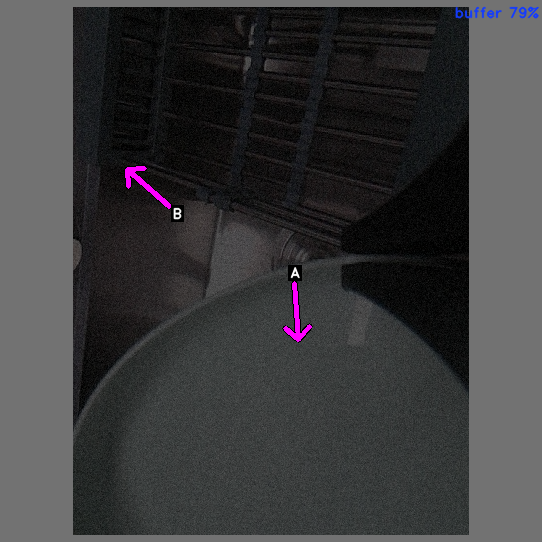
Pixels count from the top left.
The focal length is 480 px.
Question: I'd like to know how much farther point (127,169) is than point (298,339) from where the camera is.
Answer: Something like 35.8 centimeters.

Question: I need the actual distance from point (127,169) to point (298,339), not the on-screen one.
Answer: I'd say 41.5 centimeters.

